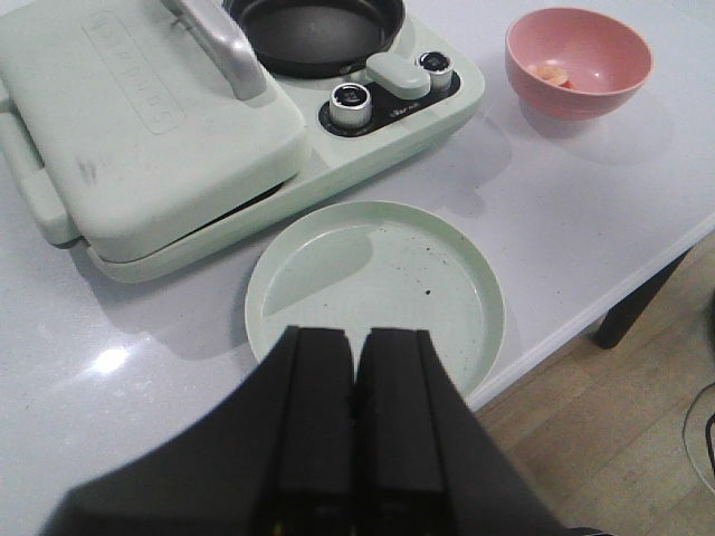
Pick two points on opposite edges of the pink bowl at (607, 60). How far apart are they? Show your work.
Actual size: about 13.3 cm
Edges: (506, 63), (651, 63)
Size in the image = 651 - 506 = 145 px
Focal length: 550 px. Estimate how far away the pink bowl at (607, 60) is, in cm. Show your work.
Distance from the camera = focal length * actual size / size in the image = 550 * 13.3 / 145 = 50.4 cm
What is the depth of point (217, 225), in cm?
37.9
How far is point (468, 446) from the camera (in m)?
0.08
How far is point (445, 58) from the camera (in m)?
0.46
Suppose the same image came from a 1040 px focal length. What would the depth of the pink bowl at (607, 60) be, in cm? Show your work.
Distance from the camera = focal length * actual size / size in the image = 1040 * 13.3 / 145 = 95.4 cm
